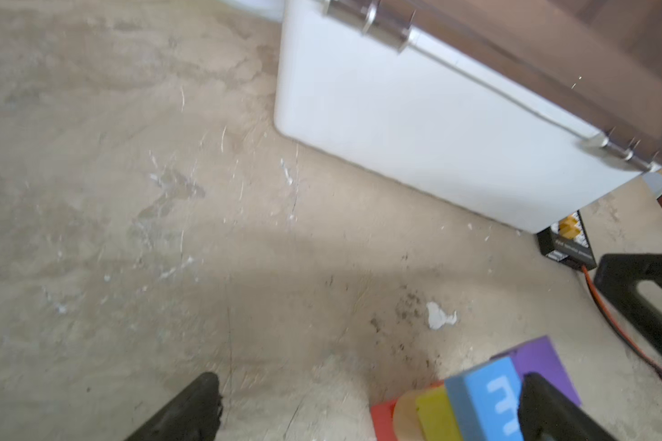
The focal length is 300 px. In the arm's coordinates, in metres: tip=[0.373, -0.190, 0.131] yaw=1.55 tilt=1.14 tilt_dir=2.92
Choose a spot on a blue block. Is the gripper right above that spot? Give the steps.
Blue block: at (484, 389)
Where the gripper would land: (289, 426)
Gap right in the picture ≈ 0.056 m
Gap up in the picture ≈ 0.005 m
Picture right, in the arm's axes = (cos(yaw), sin(yaw)) = (cos(1.55), sin(1.55)) = (0.021, 1.000)
Picture up, in the arm's axes = (-sin(yaw), cos(yaw)) = (-1.000, 0.021)
Move = gap right × picture right + gap up × picture up = 0.056 × (0.021, 1.000) + 0.005 × (-1.000, 0.021) = (-0.004, 0.056) m
New position = tip + move = (0.373, -0.190) + (-0.004, 0.056) = (0.369, -0.134) m
Length of the move = √((-0.004)² + 0.056²) = 0.056 m
Lined up (within 0.02 m)? 0.056 ≥ 0.02, so no
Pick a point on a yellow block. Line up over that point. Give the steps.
Yellow block: at (436, 415)
Where the gripper would land: (289, 426)
Gap right in the picture ≈ 0.052 m
Gap up in the picture ≈ -0.001 m
Picture right, in the arm's axes = (cos(yaw), sin(yaw)) = (cos(1.55), sin(1.55)) = (0.021, 1.000)
Picture up, in the arm's axes = (-sin(yaw), cos(yaw)) = (-1.000, 0.021)
Move = gap right × picture right + gap up × picture up = 0.052 × (0.021, 1.000) + (-0.001) × (-1.000, 0.021) = (0.002, 0.052) m
New position = tip + move = (0.373, -0.190) + (0.002, 0.052) = (0.375, -0.138) m
Length of the move = √(0.002² + 0.052²) = 0.052 m
Lined up before the move (within 0.02 m)? 0.052 ≥ 0.02, so no
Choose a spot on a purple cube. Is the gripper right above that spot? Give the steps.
Purple cube: at (532, 355)
Where the gripper would land: (289, 426)
Gap right in the picture ≈ 0.088 m
Gap up in the picture ≈ 0.020 m
Picture right, in the arm's axes = (cos(yaw), sin(yaw)) = (cos(1.55), sin(1.55)) = (0.021, 1.000)
Picture up, in the arm's axes = (-sin(yaw), cos(yaw)) = (-1.000, 0.021)
Move = gap right × picture right + gap up × picture up = 0.088 × (0.021, 1.000) + 0.020 × (-1.000, 0.021) = (-0.018, 0.088) m
New position = tip + move = (0.373, -0.190) + (-0.018, 0.088) = (0.355, -0.102) m
Length of the move = √((-0.018)² + 0.088²) = 0.090 m
Lined up (within 0.02 m)? 0.090 ≥ 0.02, so no
